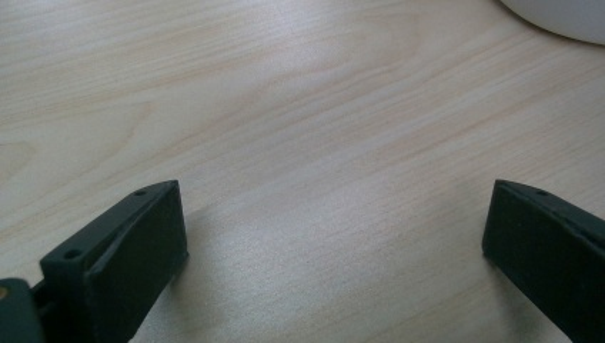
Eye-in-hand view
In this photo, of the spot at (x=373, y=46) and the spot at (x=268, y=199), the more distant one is the spot at (x=373, y=46).
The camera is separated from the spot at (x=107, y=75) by 13.1 cm.
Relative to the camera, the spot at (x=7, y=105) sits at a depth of 12.4 cm.
